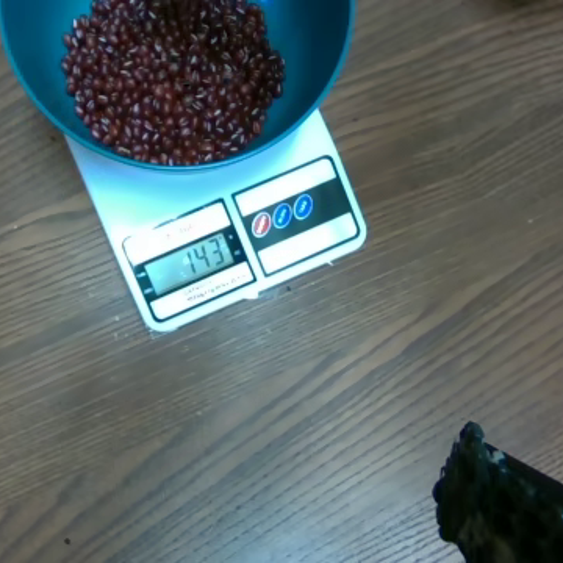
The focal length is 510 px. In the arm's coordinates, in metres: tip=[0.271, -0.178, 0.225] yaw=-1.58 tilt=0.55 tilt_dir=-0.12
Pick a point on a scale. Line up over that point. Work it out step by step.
Scale: pixel (219, 232)
Where the gripper would land: (186, 367)
Gap right in the image ~ 0.019 m
Gap up in the image ~ 0.084 m
Image right, in the arm's axes = (cos(yaw), sin(yaw)) = (cos(-1.58), sin(-1.58)) = (-0.009, -1.000)
Image up, in the arm's axes = (-sin(yaw), cos(yaw)) = (1.000, -0.009)
Move = gap right * image right + gap up * image up = 0.019 * (-0.009, -1.000) + 0.084 * (1.000, -0.009) = (0.084, -0.020) m
Goal = tip + move = (0.271, -0.178) + (0.084, -0.020) = (0.355, -0.198) m
Length of the move = sqrt(0.084**2 + (-0.020)**2) = 0.086 m
Lined up to begin with (within 0.02 m)? 0.086 >= 0.02, so no
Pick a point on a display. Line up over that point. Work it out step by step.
Display: pixel (199, 258)
Where the gripper would land: (186, 367)
Gap right in the image ~ 0.007 m
Gap up in the image ~ 0.068 m
Image right, in the arm's axes = (cos(yaw), sin(yaw)) = (cos(-1.58), sin(-1.58)) = (-0.009, -1.000)
Image up, in the arm's axes = (-sin(yaw), cos(yaw)) = (1.000, -0.009)
Move = gap right * image right + gap up * image up = 0.007 * (-0.009, -1.000) + 0.068 * (1.000, -0.009) = (0.068, -0.008) m
Goal = tip + move = (0.271, -0.178) + (0.068, -0.008) = (0.339, -0.186) m
Length of the move = sqrt(0.068**2 + (-0.008)**2) = 0.068 m
Lined up to begin with (within 0.02 m)? 0.068 >= 0.02, so no
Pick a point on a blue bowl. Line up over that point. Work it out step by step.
Blue bowl: pixel (310, 24)
Where the gripper would land: (186, 367)
Gap right in the image ~ 0.065 m
Gap up in the image ~ 0.194 m
Image right, in the arm's axes = (cos(yaw), sin(yaw)) = (cos(-1.58), sin(-1.58)) = (-0.009, -1.000)
Image up, in the arm's axes = (-sin(yaw), cos(yaw)) = (1.000, -0.009)
Move = gap right * image right + gap up * image up = 0.065 * (-0.009, -1.000) + 0.194 * (1.000, -0.009) = (0.193, -0.067) m
Goal = tip + move = (0.271, -0.178) + (0.193, -0.067) = (0.464, -0.245) m
Length of the move = sqrt(0.193**2 + (-0.067)**2) = 0.204 m
Lined up to begin with (within 0.02 m)? 0.204 >= 0.02, so no
